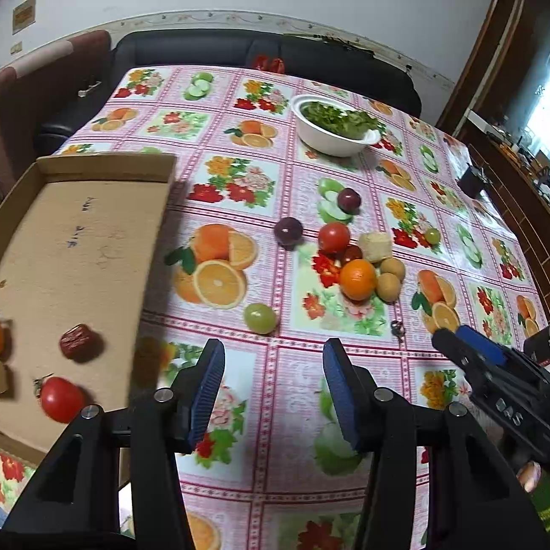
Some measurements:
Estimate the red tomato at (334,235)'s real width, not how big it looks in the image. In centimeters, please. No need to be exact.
That'd be about 3 cm.
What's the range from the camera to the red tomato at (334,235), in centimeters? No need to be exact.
It's about 24 cm away.
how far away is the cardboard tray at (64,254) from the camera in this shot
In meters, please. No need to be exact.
The camera is 0.19 m from the cardboard tray at (64,254).
